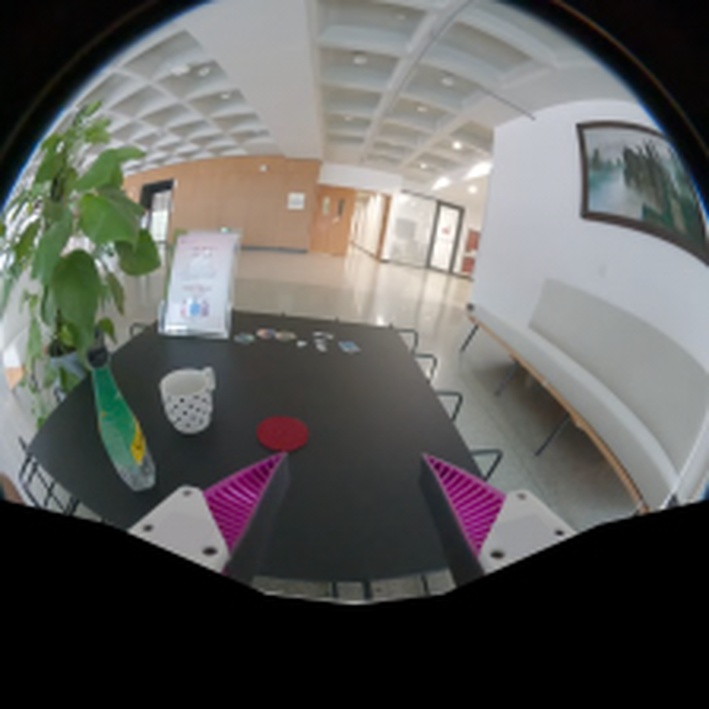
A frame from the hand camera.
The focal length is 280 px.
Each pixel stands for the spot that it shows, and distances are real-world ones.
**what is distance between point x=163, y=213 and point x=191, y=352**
~7431 mm.

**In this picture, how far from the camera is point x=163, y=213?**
~5178 mm.

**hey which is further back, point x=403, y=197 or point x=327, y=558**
Point x=403, y=197.

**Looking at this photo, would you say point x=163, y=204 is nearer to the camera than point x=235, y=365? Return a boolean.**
False

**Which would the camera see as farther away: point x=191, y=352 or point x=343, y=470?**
Point x=191, y=352.

